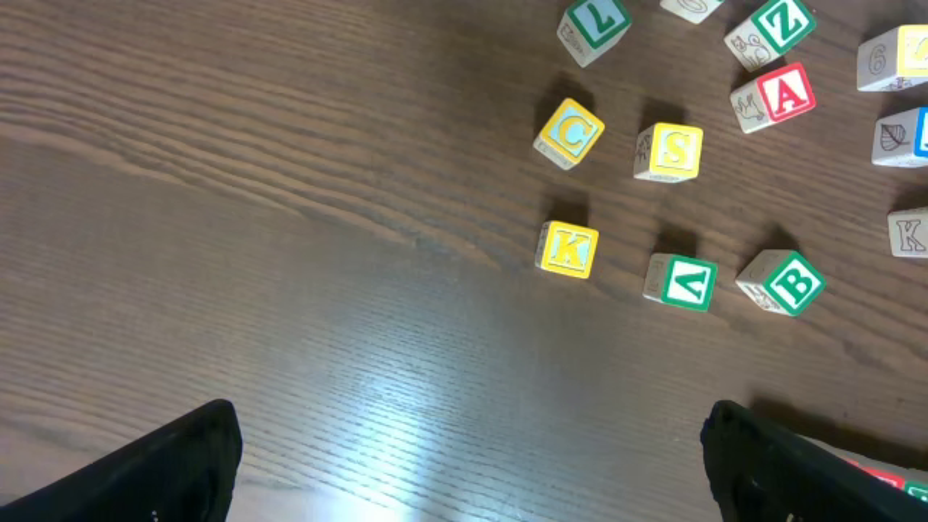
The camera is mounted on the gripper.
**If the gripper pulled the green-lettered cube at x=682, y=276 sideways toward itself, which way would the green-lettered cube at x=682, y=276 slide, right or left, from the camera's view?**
left

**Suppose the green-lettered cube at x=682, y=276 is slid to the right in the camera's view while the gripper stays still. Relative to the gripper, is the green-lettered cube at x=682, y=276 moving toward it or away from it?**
away from it

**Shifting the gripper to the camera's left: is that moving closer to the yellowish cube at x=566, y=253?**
no

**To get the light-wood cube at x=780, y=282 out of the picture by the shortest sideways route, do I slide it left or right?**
right

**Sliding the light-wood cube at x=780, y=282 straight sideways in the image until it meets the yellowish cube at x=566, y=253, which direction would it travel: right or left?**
left

